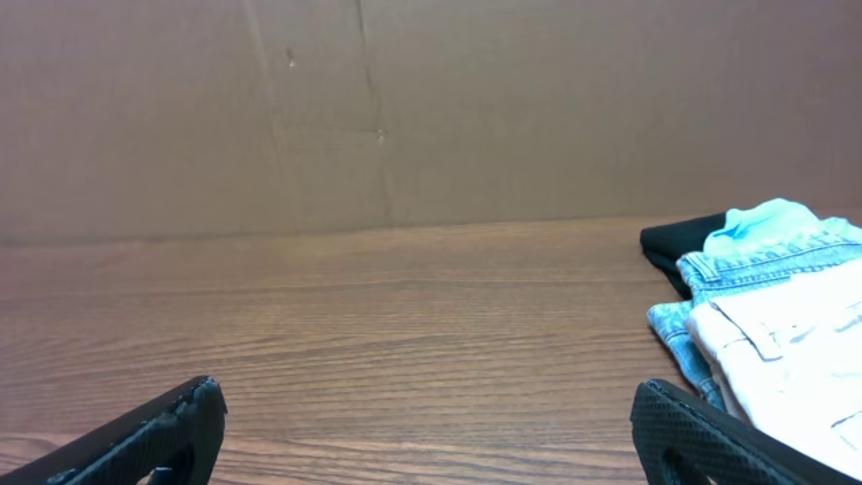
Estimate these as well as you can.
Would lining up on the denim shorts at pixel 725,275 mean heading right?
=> yep
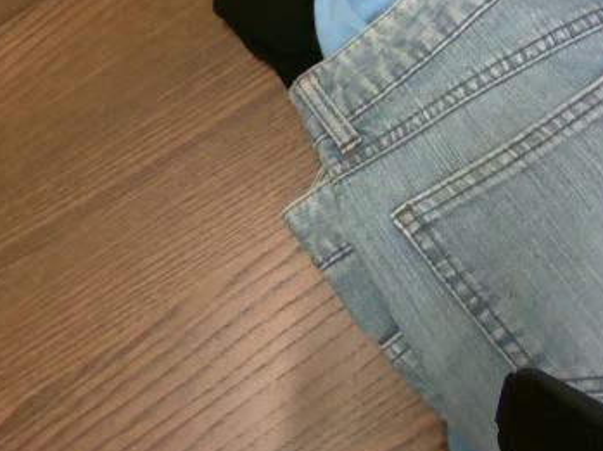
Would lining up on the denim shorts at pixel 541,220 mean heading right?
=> yep
